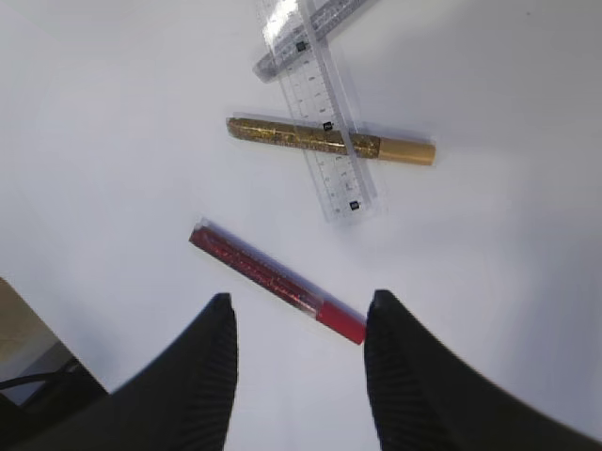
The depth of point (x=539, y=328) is 27.6 cm.
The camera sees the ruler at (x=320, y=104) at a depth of 29.2 cm.
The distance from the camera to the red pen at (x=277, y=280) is 29.6 cm.
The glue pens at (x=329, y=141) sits 28.3 cm from the camera.
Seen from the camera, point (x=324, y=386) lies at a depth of 30.5 cm.
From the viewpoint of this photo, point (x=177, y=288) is 32.1 cm away.
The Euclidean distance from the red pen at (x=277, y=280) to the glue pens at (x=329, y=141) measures 9.4 cm.
